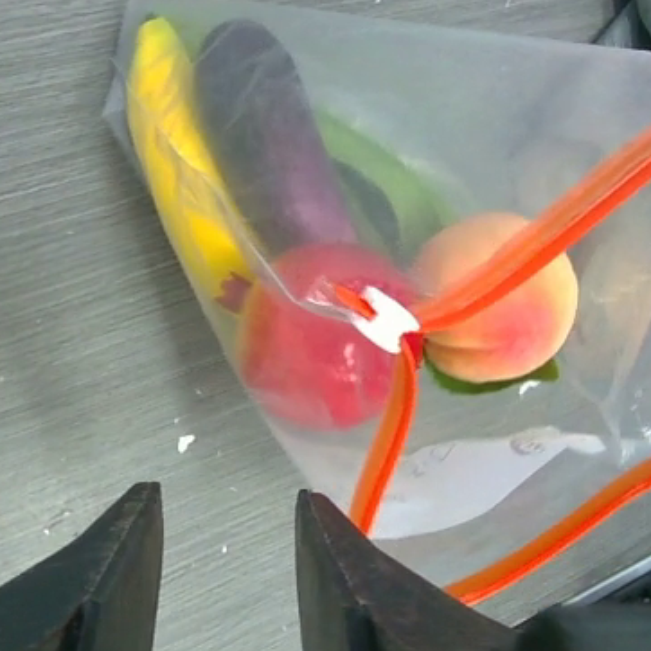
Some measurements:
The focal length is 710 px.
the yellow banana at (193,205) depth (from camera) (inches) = 11.7
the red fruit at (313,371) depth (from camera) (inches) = 10.9
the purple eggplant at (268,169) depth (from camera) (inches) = 11.6
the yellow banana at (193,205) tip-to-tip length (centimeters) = 12.9
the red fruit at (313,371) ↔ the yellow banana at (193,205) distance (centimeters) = 8.9
